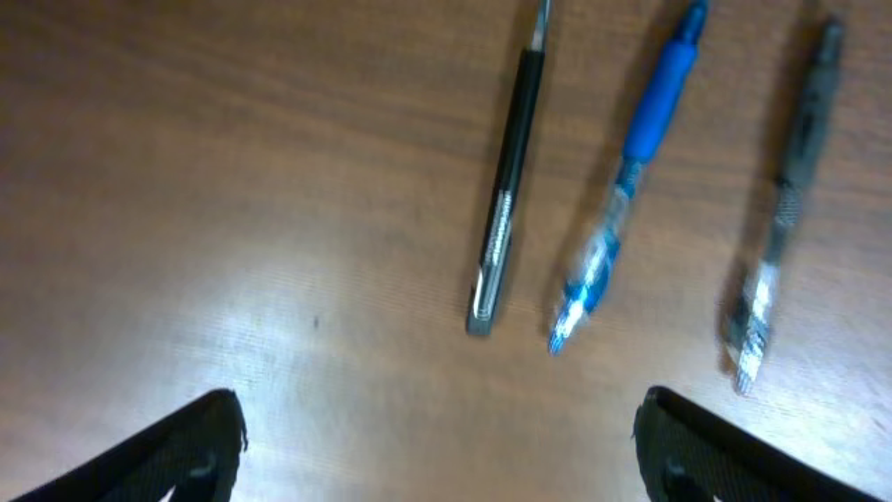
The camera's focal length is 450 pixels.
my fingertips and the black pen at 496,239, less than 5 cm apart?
no
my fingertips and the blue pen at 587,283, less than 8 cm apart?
no
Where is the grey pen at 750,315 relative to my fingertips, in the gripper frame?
12.1 cm to the right, 2.9 cm down and 7.8 cm forward
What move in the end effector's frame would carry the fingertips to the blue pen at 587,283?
5.8 cm to the right, 2.0 cm down and 8.9 cm forward
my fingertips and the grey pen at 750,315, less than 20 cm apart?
yes
